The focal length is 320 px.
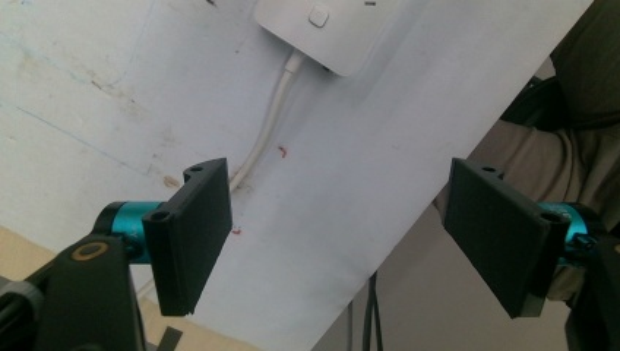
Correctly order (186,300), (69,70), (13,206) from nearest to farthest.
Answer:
(186,300)
(69,70)
(13,206)

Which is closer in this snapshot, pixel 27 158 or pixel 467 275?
pixel 27 158

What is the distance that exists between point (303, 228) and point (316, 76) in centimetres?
14.4

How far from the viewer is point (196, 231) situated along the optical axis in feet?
0.27

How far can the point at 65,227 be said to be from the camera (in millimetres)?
323

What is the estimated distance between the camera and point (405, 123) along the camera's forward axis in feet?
0.91

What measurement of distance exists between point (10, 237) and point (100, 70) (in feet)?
0.69

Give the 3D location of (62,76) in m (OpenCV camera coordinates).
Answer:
(-0.216, -0.086, 0.274)

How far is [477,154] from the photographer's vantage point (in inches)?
16.58

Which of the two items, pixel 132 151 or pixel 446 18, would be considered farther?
pixel 132 151

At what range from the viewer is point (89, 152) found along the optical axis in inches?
11.65

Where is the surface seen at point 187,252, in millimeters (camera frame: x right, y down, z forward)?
(-30, 19, 77)

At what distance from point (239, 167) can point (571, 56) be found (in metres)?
0.45

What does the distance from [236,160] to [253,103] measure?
55mm

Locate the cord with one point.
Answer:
(268, 125)

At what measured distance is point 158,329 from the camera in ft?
1.16

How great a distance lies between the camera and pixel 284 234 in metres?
0.32

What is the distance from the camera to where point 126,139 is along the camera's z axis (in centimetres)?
29.0
